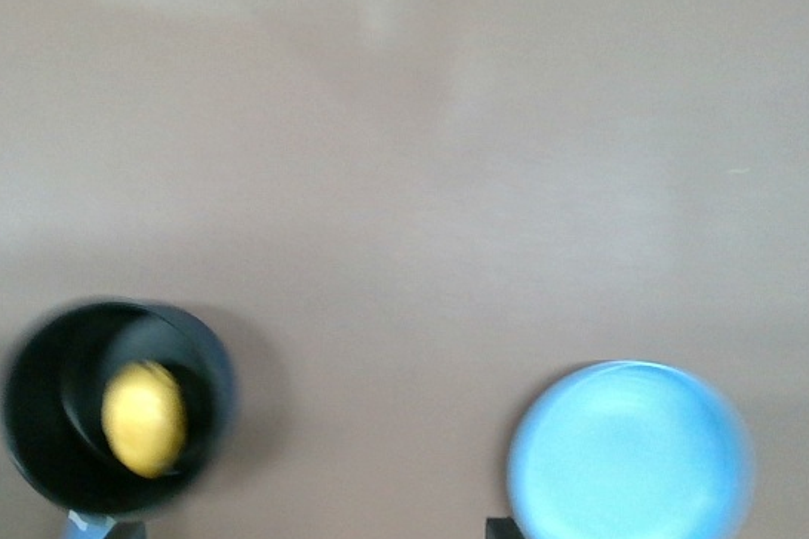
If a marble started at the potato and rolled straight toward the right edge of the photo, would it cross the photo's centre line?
Yes

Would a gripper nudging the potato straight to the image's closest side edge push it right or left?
Left

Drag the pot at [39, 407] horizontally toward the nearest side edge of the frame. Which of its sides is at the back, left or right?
Right

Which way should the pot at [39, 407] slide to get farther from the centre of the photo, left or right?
Left

